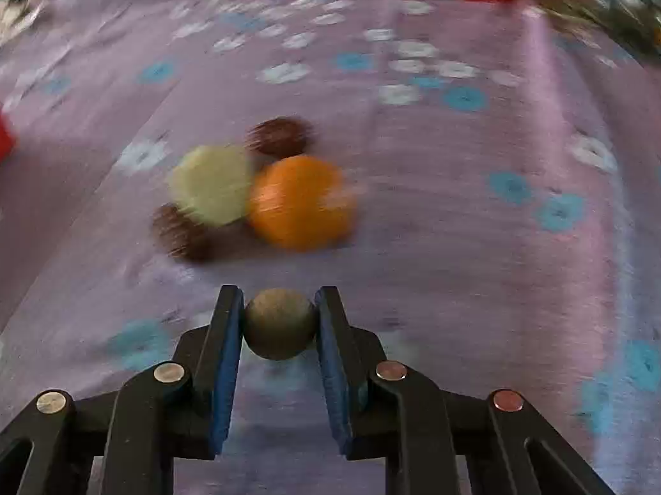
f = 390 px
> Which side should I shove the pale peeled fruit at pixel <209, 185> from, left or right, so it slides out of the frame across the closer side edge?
right
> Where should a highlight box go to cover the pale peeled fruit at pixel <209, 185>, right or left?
left
